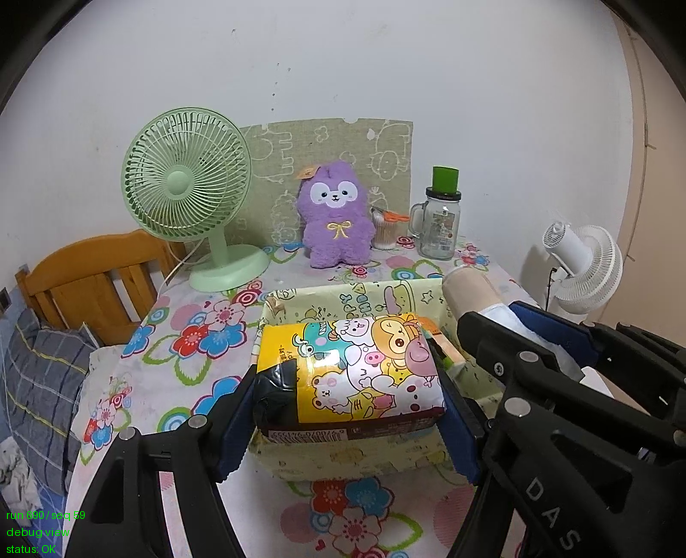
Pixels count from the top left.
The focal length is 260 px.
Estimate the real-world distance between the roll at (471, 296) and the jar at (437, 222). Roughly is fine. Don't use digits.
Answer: forty centimetres
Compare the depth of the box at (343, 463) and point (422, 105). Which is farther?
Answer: point (422, 105)
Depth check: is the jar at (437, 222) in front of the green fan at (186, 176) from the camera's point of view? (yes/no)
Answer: no
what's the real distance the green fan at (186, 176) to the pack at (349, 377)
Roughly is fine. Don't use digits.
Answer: thirty-five centimetres
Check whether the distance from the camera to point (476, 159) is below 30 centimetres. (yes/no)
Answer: no
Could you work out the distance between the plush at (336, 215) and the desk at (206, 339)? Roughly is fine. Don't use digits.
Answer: thirty-one centimetres
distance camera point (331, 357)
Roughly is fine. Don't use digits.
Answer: ten centimetres
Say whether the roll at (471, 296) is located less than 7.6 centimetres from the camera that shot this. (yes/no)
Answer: no
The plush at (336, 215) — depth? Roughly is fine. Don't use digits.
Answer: forty-seven centimetres
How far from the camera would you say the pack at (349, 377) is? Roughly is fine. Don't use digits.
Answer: ten centimetres
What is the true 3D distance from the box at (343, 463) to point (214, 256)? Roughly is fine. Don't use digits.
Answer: forty-five centimetres
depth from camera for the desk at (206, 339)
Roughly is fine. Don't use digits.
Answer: thirty-four centimetres
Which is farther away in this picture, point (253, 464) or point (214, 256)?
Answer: point (214, 256)
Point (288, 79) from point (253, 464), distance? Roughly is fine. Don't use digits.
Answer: sixty-four centimetres
